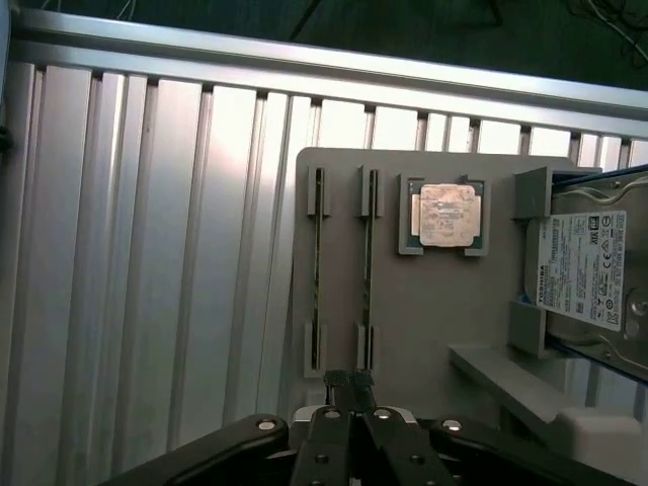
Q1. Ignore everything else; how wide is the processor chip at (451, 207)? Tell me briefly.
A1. A grasp on the processor chip at (451, 207) requires a jaw opening of about 4.3 cm.

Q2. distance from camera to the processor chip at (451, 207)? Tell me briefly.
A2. Looking through the camera, the processor chip at (451, 207) is about 27.7 cm away.

